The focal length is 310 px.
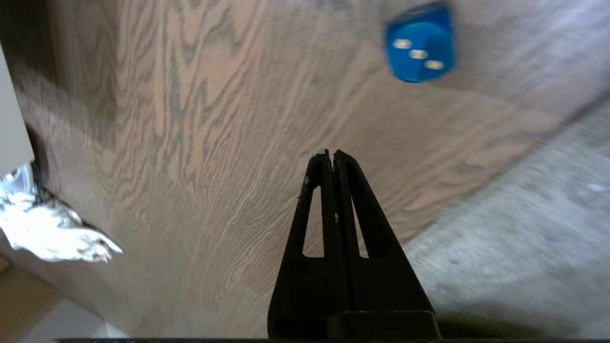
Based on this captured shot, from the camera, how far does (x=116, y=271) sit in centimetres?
100.5

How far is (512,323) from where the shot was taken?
1.526 ft

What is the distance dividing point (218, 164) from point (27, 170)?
0.485 meters

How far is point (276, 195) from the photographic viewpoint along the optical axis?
0.486 meters

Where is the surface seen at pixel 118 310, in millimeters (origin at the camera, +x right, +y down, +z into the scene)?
(-804, 598, 1331)

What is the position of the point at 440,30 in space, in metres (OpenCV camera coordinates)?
(0.098, -0.103, 0.224)

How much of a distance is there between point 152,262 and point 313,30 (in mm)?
789

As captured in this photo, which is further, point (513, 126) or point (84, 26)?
point (84, 26)

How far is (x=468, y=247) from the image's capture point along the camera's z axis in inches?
16.00

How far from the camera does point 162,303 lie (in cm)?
104.7

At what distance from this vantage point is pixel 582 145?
0.281 metres

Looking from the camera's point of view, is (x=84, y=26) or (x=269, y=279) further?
(x=269, y=279)

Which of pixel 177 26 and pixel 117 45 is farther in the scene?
pixel 117 45

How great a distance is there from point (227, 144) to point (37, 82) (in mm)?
364

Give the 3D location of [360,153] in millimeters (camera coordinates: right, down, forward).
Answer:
(67, -24, 380)

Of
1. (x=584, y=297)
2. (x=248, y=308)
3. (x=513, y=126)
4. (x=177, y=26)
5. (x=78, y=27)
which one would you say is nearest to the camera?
(x=513, y=126)

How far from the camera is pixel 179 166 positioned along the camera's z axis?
53.1 cm

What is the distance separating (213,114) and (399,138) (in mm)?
248

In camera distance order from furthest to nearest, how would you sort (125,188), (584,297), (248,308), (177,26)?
(248,308) → (125,188) → (584,297) → (177,26)

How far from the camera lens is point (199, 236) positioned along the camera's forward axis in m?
0.661

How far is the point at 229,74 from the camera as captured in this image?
37.7cm

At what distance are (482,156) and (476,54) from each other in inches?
4.28

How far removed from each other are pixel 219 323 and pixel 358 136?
2.744ft
